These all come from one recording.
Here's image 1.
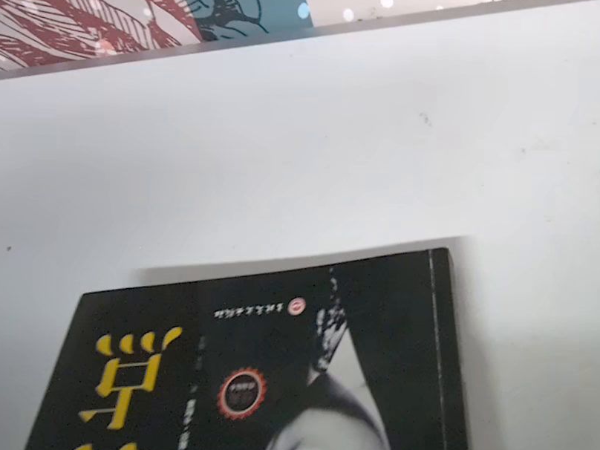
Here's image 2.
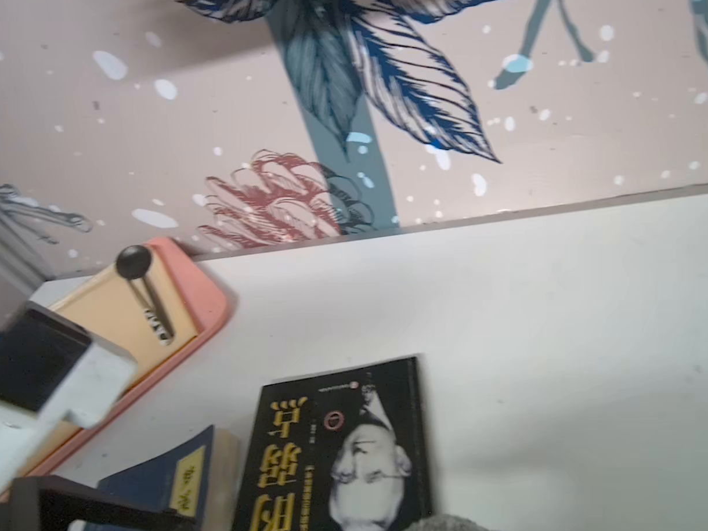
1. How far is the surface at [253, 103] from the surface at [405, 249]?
A straight line from the surface at [253, 103] to the surface at [405, 249] would be 23.1 cm long.
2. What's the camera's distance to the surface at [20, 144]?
From the lens, the surface at [20, 144] is about 55.9 cm away.
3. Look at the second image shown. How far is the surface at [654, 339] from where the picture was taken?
Measured from the camera, the surface at [654, 339] is 29.2 cm away.
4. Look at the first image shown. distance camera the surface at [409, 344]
In camera coordinates, the surface at [409, 344] has a depth of 16.1 cm.
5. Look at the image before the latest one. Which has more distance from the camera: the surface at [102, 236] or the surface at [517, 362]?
Of the two, the surface at [517, 362] and the surface at [102, 236], the farther is the surface at [102, 236].
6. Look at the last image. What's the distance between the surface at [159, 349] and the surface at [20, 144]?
In the real scene, the surface at [159, 349] and the surface at [20, 144] are separated by 32.3 cm, point to point.
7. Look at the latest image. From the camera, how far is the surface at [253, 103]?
In camera coordinates, the surface at [253, 103] has a depth of 45.7 cm.
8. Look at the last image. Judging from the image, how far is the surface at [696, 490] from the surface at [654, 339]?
A straight line from the surface at [696, 490] to the surface at [654, 339] would be 10.5 cm long.
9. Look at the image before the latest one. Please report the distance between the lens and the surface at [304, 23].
Relative to the camera, the surface at [304, 23] sits at a depth of 32.3 cm.
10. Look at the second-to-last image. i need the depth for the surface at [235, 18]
The surface at [235, 18] has a depth from the camera of 33.3 cm.
